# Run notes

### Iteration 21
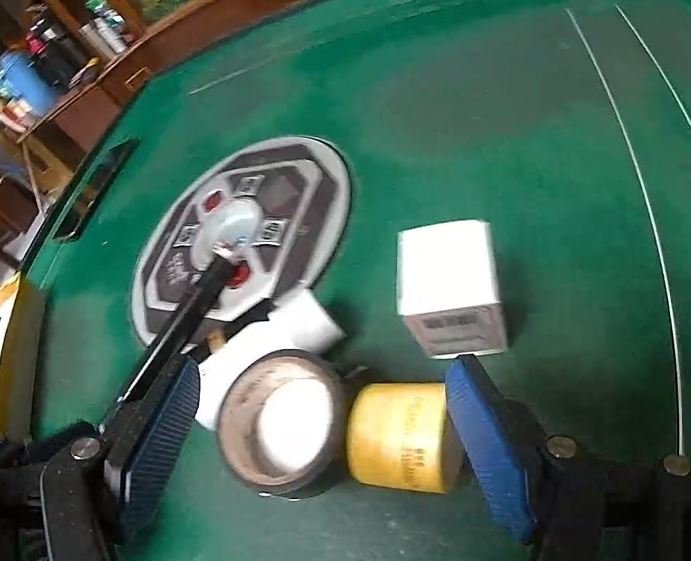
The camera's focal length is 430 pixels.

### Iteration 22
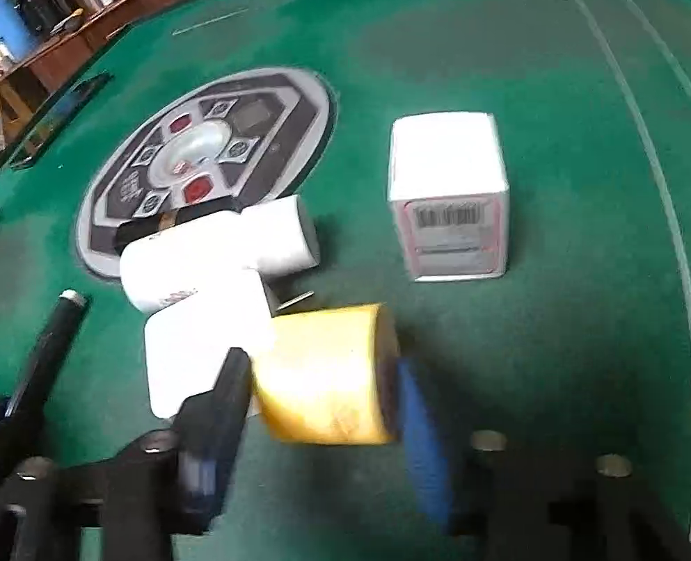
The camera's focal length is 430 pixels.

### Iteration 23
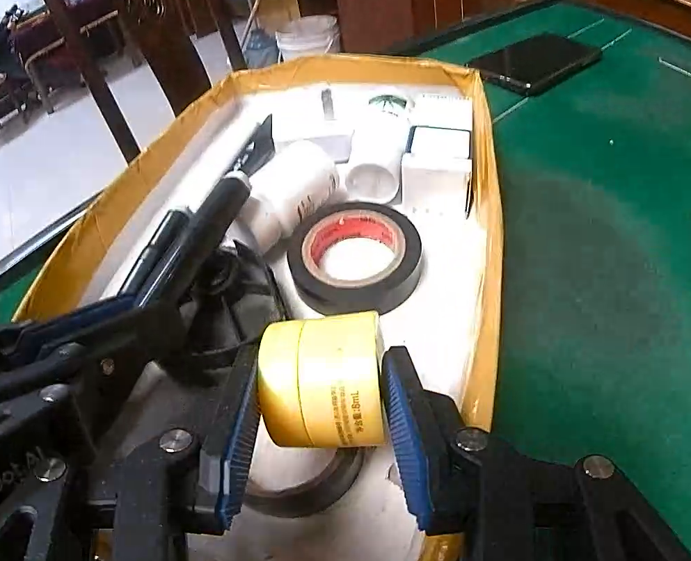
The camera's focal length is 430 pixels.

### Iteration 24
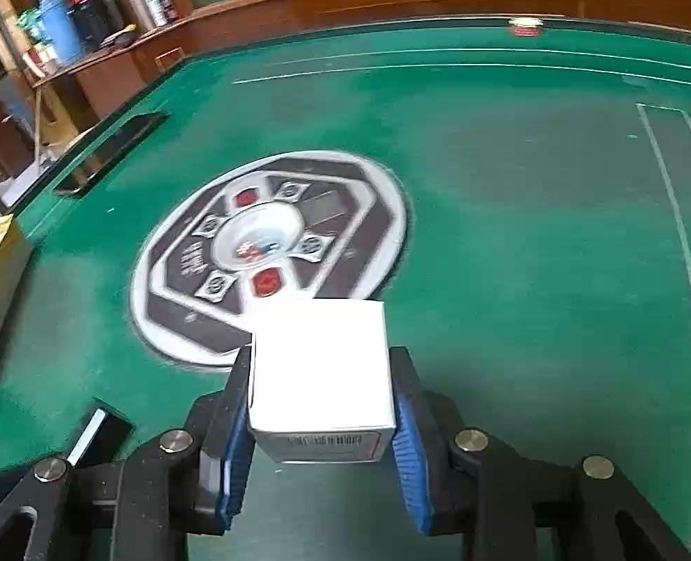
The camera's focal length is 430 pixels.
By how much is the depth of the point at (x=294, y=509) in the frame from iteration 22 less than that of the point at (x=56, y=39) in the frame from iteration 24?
1.173 m
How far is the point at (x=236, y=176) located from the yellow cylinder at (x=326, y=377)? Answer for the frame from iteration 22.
~0.150 m
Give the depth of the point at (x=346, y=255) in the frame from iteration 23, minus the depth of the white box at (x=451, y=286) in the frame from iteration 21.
0.060 m
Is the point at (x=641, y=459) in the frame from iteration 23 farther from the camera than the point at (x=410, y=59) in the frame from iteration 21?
No
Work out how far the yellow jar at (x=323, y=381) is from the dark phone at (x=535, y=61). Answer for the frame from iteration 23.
~0.359 m
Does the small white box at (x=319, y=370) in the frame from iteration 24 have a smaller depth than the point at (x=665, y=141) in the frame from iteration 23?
Yes
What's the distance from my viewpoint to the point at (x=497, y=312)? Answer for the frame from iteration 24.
~0.194 m
